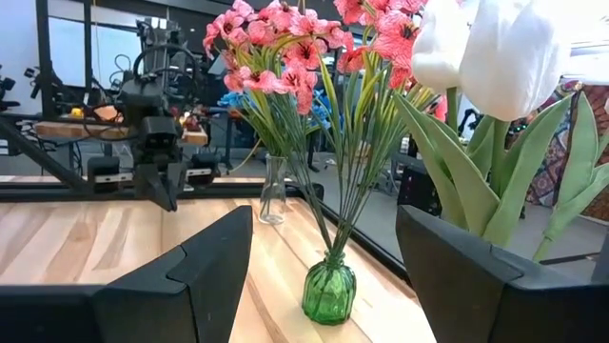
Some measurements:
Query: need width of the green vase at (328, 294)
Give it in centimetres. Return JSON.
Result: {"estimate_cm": 6.5}
